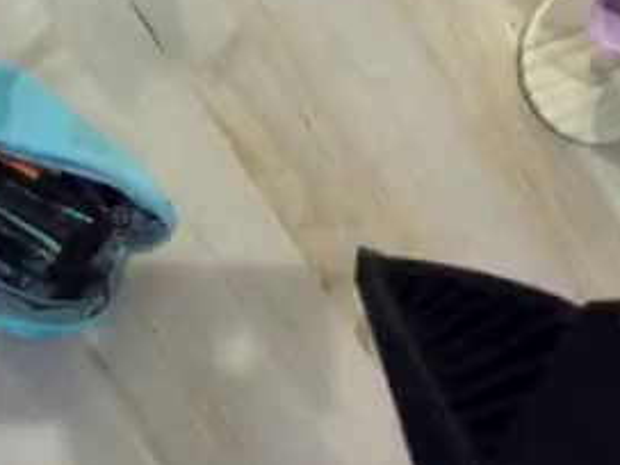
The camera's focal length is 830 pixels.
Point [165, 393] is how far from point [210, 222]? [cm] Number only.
10.3

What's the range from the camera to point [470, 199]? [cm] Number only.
53.6

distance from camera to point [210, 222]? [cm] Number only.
48.6

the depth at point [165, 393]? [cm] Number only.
47.9

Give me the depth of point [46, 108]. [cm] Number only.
39.3

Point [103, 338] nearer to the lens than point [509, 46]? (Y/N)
Y

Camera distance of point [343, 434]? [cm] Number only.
51.2

